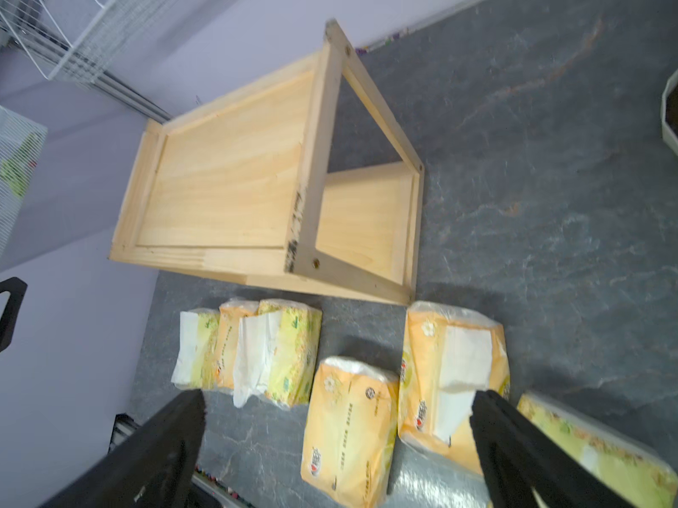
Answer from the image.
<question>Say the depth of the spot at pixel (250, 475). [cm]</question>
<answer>43.9</answer>
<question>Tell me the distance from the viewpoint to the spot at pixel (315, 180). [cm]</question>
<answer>19.0</answer>
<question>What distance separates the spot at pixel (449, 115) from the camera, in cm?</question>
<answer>39.1</answer>
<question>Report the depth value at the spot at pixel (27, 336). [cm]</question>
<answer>56.0</answer>
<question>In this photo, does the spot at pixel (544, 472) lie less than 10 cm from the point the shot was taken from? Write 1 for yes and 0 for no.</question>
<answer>1</answer>
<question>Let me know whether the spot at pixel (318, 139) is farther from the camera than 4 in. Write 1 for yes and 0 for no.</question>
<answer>1</answer>
